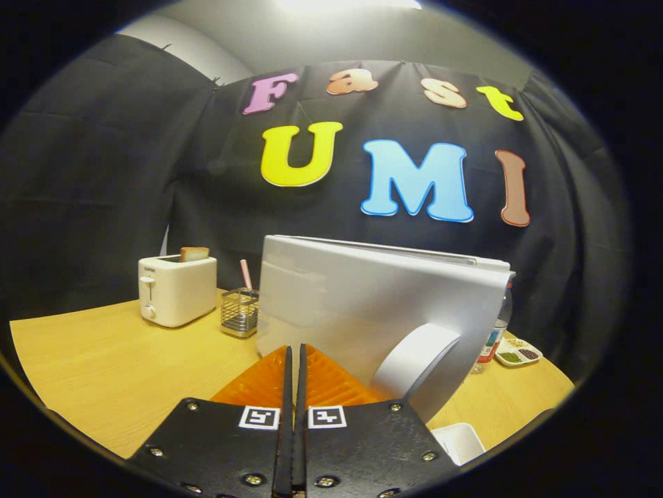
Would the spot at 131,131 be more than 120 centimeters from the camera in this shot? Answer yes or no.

No

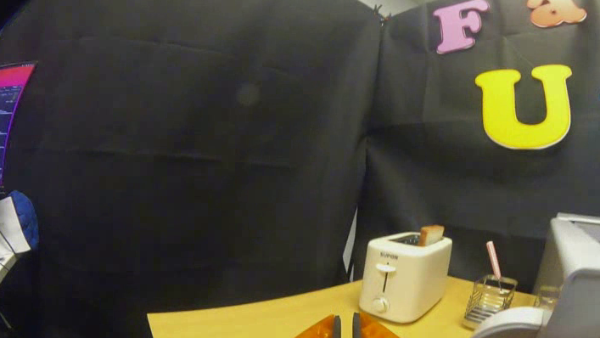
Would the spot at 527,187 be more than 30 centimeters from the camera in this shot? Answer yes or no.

Yes

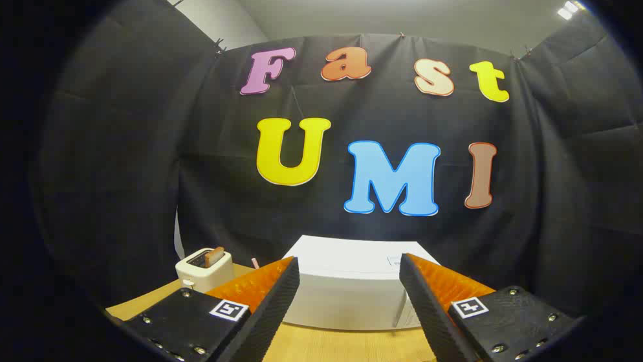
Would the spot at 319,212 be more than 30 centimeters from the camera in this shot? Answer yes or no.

Yes

